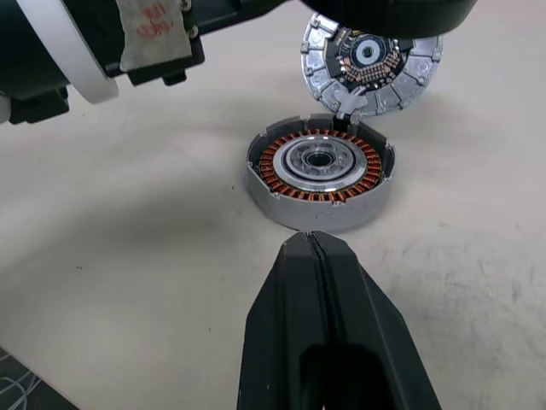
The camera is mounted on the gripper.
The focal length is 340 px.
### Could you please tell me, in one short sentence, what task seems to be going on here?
A robot seems to be assembling or taking apart a small electric motor on a table.

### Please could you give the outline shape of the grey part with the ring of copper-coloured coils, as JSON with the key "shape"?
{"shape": "round"}

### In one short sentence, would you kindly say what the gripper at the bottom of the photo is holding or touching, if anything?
The gripper at the bottom appears closed and isn't holding anything.

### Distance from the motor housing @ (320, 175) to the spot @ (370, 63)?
about 9.4 centimetres

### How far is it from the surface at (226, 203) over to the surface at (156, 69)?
about 12.3 centimetres

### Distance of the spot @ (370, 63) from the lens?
about 23.2 centimetres

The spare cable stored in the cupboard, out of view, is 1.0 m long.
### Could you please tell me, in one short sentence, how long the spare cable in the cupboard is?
The spare cable in the cupboard is 1.0 m long.

